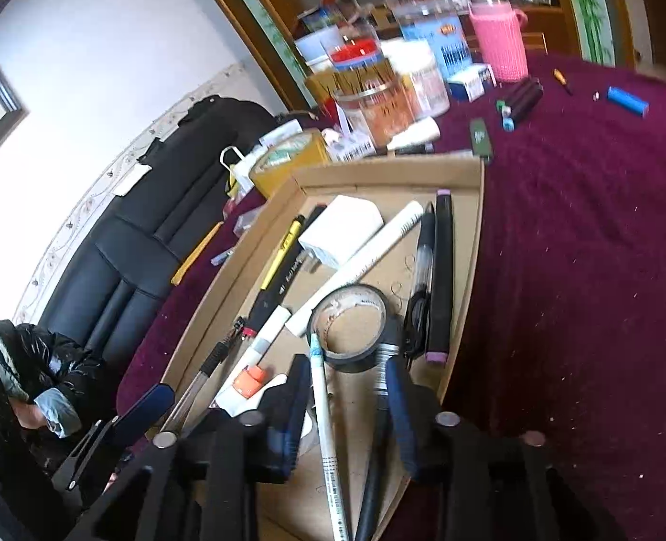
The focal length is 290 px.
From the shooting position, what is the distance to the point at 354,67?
0.874 feet

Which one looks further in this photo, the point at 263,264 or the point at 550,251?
the point at 263,264

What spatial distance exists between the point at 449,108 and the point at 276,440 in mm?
437

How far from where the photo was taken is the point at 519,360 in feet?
0.45

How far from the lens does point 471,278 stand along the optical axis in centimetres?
14.7

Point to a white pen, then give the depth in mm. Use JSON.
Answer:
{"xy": [329, 453], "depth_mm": 136}

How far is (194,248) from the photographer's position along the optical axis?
1079 millimetres

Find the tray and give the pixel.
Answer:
(464, 267)

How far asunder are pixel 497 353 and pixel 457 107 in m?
0.35

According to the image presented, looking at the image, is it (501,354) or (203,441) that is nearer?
(203,441)

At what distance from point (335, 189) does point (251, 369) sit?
0.20 metres

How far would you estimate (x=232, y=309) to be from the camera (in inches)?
10.54

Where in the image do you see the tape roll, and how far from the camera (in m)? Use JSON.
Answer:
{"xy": [350, 324], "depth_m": 0.203}

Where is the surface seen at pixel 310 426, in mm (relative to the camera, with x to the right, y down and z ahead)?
(-14, 89, 151)

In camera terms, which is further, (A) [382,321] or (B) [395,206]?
(B) [395,206]

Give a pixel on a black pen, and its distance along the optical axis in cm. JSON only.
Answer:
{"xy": [373, 472], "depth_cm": 13.2}

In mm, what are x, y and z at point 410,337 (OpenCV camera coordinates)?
(47, 40, 170)

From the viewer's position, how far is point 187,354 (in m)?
0.23

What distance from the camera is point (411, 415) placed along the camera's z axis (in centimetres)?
7.9

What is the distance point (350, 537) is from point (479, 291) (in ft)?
0.57

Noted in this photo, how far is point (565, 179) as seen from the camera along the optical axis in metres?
0.19
